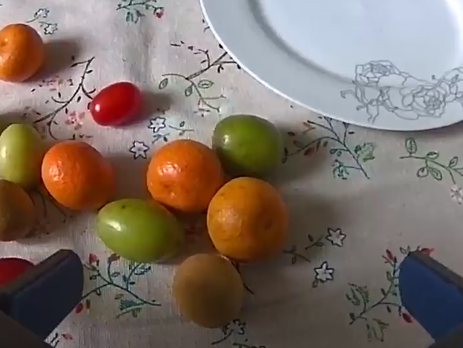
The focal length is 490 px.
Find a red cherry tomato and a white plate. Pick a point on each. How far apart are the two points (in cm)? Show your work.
Red cherry tomato: at (118, 104), depth ~ 23.4 cm
White plate: at (354, 15), depth ~ 29.4 cm
Offset in the image plane ~ 14.5 cm
Depth offset = 29.4 - 23.4 = 6.0 cm
Total distance = sqrt(offset in the image plane**2 + depth offset**2) = sqrt(14.5**2 + 6.0**2) = 15.7 cm
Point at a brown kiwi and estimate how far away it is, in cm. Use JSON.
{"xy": [6, 213], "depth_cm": 18.9}
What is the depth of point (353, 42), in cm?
28.2
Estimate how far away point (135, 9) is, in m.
0.285
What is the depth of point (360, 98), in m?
0.249
